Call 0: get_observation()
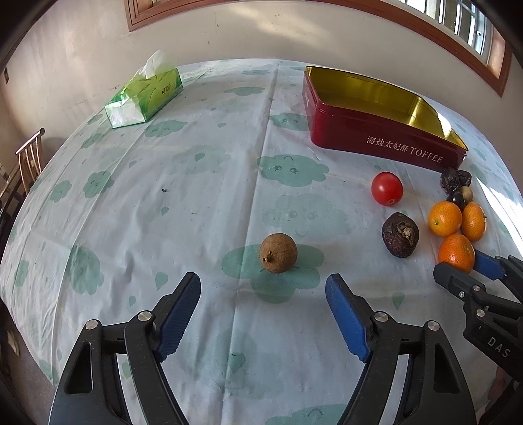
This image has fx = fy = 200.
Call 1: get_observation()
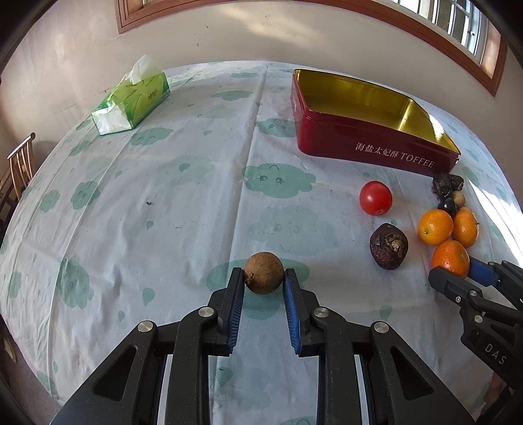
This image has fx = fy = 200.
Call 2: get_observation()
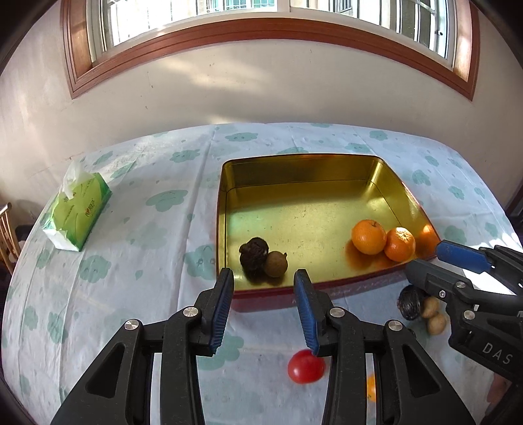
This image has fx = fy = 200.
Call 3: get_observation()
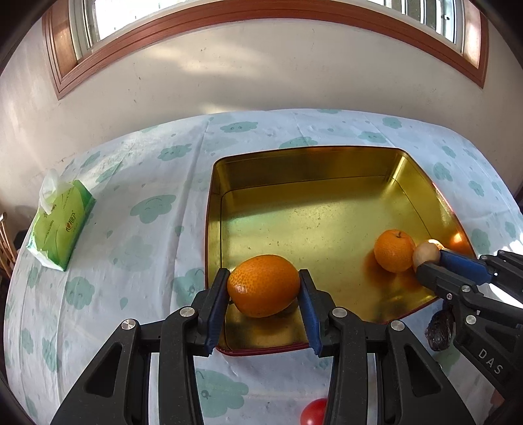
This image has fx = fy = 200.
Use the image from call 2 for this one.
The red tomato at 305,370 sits 4.7in from the camera.
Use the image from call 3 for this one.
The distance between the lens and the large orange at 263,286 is 3.8in.
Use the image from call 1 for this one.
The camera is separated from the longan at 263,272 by 4.4in.
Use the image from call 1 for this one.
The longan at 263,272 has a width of 0.9in.
